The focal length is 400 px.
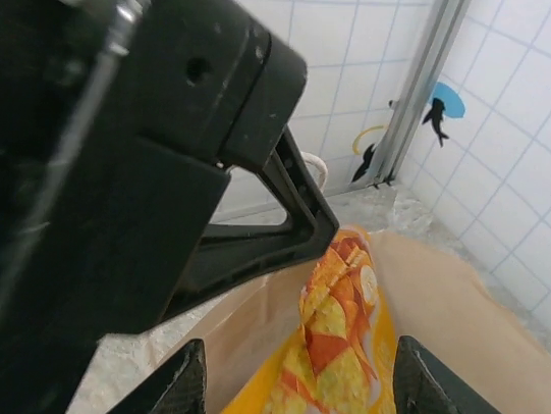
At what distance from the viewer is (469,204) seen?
0.617 metres

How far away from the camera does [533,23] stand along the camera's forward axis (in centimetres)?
47.5

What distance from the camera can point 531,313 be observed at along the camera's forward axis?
1.762 ft

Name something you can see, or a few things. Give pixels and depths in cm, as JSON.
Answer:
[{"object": "orange-yellow glossy snack packet", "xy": [340, 365], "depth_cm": 16.9}]

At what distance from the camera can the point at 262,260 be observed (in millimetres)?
119

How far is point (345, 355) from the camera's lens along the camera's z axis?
6.77 inches

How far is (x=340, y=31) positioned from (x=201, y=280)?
504 millimetres

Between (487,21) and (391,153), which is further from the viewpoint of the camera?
(391,153)

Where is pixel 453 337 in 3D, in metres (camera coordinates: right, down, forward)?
(0.102, 0.074, 0.222)

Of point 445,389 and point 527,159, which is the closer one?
point 445,389

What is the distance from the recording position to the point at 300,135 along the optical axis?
624 mm

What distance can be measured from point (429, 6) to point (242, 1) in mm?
284

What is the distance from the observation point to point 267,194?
670 mm

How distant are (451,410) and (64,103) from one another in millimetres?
74

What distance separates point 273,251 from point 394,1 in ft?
1.721

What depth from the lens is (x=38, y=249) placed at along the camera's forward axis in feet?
0.185

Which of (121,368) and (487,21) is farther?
(487,21)

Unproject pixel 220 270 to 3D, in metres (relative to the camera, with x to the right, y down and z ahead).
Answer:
(-0.015, 0.017, 0.108)
